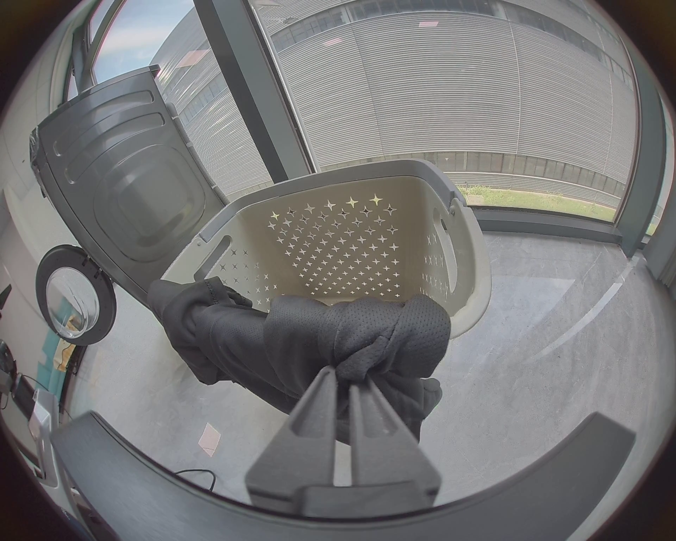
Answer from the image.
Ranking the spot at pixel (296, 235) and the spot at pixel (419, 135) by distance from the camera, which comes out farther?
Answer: the spot at pixel (419, 135)
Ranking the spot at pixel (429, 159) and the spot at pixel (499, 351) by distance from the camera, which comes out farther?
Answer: the spot at pixel (429, 159)
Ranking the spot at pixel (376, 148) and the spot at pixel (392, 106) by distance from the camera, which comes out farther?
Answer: the spot at pixel (376, 148)
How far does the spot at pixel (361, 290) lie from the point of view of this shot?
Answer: ~0.450 m
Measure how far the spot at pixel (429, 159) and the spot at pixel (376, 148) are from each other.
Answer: ~0.177 m
